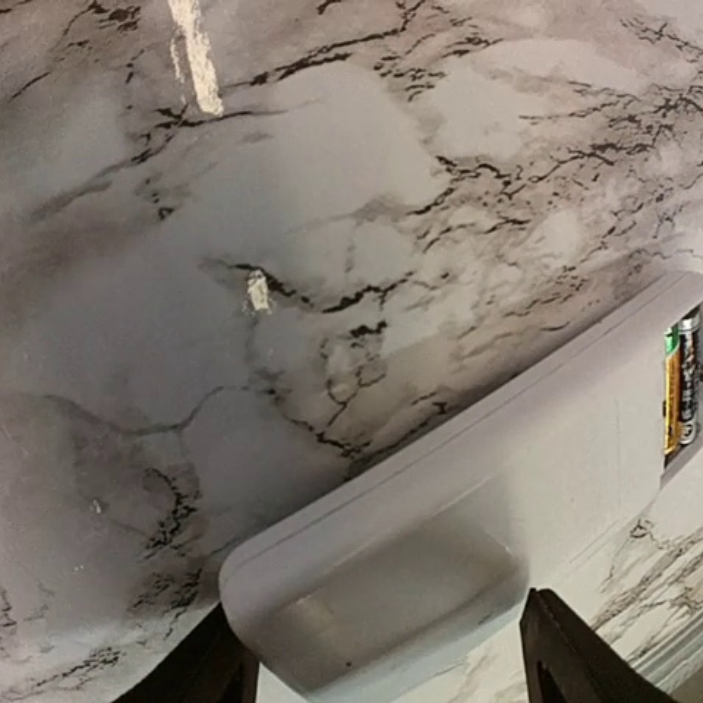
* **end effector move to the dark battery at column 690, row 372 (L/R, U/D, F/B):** right by 7.7 centimetres, up by 3.9 centimetres, forward by 3.7 centimetres
